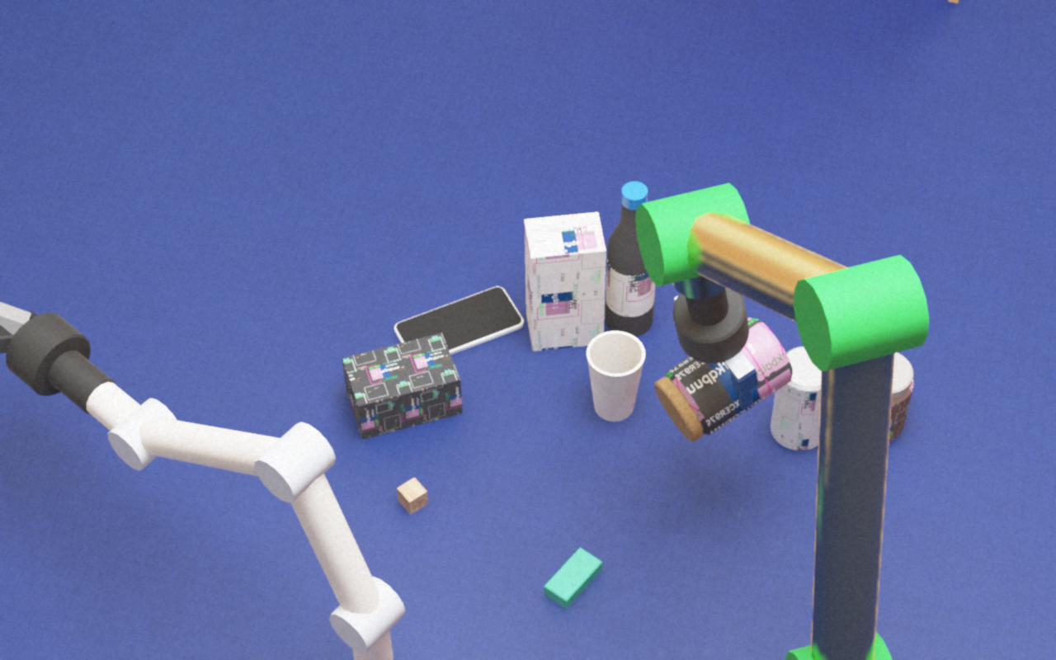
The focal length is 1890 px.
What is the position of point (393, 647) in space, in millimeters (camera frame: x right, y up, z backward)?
(-147, -349, -2081)

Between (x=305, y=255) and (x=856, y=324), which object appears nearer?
(x=856, y=324)

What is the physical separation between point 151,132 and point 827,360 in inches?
52.47

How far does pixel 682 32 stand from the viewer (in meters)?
2.732

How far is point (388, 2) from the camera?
2783 millimetres

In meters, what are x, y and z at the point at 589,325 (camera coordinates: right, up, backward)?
(0.076, 0.006, -2.325)

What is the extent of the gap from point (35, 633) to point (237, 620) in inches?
8.80

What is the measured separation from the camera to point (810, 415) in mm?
2189

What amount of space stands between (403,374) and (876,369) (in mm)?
789

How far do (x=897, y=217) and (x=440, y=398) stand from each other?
67.6cm

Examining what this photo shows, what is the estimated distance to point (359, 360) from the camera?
2.259 meters

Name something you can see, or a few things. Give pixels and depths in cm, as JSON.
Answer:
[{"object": "box", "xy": [564, 280], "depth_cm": 225.7}]

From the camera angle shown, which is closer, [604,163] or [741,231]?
[741,231]

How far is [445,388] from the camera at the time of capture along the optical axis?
7.352 feet

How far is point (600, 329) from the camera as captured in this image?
2334mm

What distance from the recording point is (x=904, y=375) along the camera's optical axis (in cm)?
219.0

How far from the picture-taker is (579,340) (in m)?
2.344

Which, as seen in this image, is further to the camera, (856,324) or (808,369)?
(808,369)
